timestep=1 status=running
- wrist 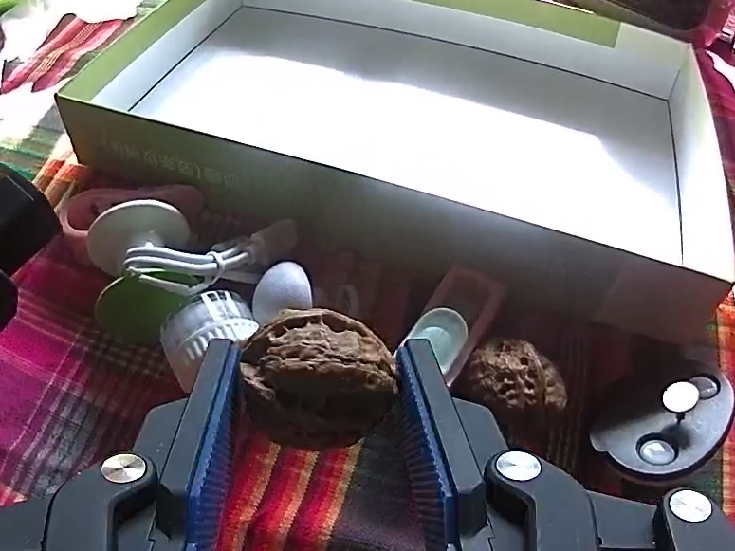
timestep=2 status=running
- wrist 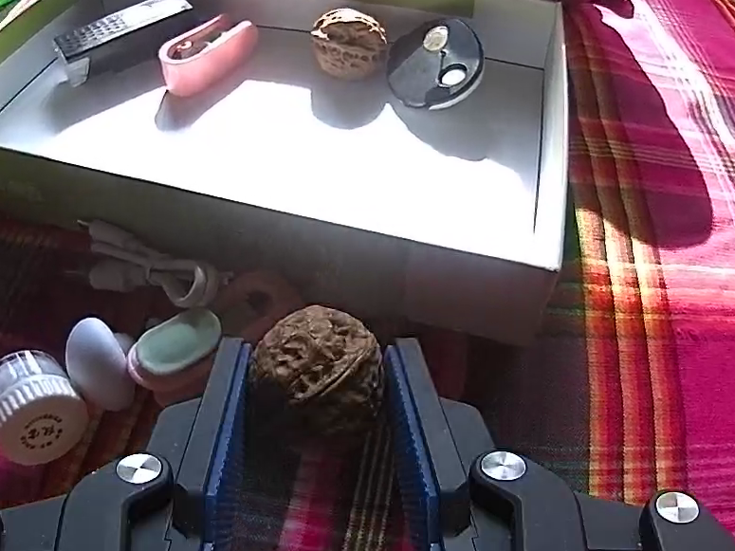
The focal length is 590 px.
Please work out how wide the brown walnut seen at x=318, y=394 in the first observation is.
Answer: 2.8 centimetres
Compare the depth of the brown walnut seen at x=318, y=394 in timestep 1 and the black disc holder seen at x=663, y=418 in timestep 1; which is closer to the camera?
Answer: the brown walnut
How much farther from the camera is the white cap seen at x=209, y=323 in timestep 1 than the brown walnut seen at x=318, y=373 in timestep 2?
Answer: 4.2 centimetres
